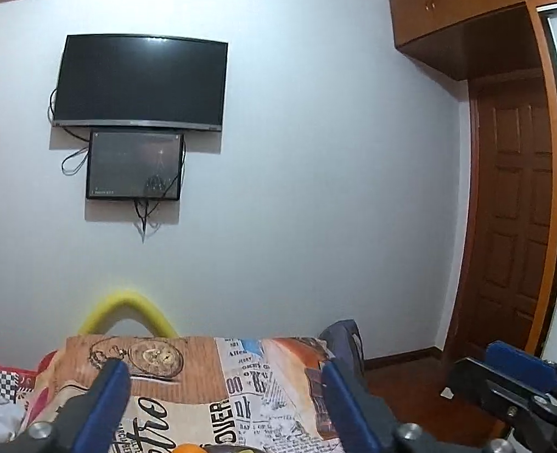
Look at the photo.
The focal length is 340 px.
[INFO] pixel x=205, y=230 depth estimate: 1.48 metres
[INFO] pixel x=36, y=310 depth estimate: 1.18 metres
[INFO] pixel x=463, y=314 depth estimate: 2.05 metres
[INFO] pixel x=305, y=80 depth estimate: 1.62 metres
